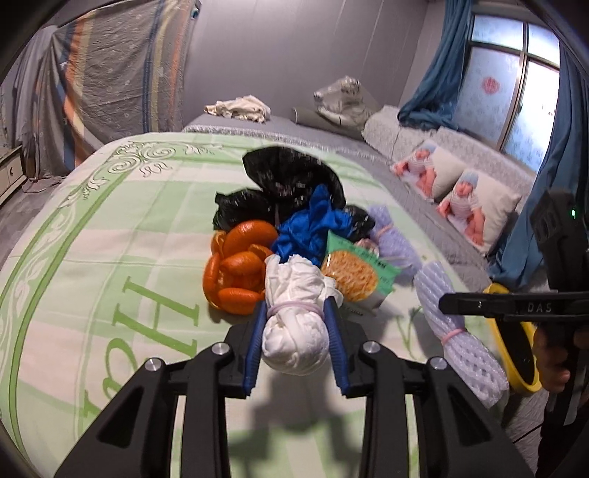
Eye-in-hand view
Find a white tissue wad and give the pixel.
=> <295, 331>
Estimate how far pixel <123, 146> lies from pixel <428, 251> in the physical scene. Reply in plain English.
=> The 3D distance between pixel <428, 251> and pixel <123, 146> comes to 64.9 centimetres.
